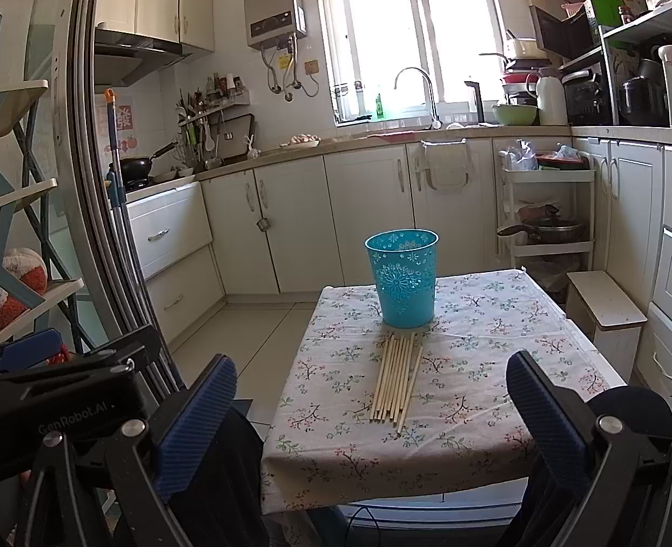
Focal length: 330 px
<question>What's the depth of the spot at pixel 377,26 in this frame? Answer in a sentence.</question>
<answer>Seen from the camera, the spot at pixel 377,26 lies at a depth of 1.601 m.</answer>
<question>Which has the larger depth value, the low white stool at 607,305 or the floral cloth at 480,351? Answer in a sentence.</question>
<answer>Given the low white stool at 607,305 and the floral cloth at 480,351, the farther one from the lens is the low white stool.</answer>
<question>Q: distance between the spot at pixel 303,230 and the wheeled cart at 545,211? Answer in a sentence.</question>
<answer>The 3D distance between the spot at pixel 303,230 and the wheeled cart at 545,211 comes to 1.108 m.</answer>
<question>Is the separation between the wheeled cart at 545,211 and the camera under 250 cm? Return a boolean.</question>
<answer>true</answer>
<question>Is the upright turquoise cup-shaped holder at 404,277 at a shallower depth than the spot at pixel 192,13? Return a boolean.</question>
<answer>true</answer>
